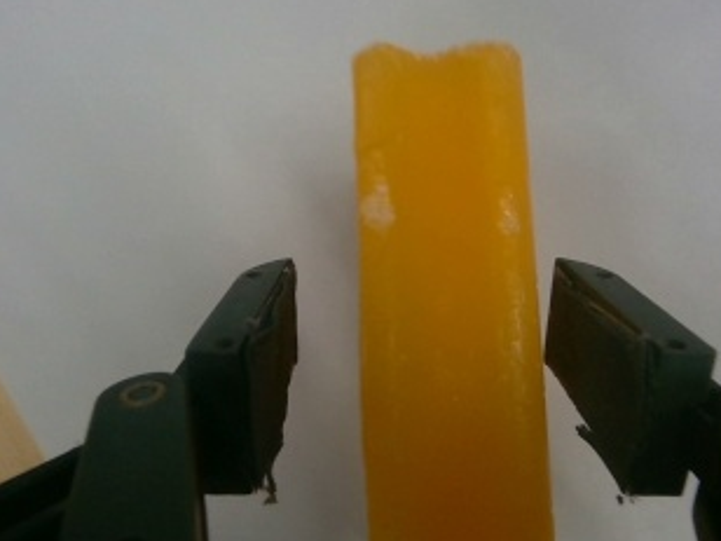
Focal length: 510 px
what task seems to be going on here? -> Picking up or placing an orange bar
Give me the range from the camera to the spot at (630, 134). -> 14.1 cm
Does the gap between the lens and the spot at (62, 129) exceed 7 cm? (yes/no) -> Yes
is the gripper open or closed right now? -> The gripper is open, with its two fingers spread apart.
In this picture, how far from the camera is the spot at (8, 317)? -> 15.5 cm
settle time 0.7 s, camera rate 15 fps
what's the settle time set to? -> 0.7 s
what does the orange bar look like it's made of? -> It looks like a smooth, waxy or plastic-like material.
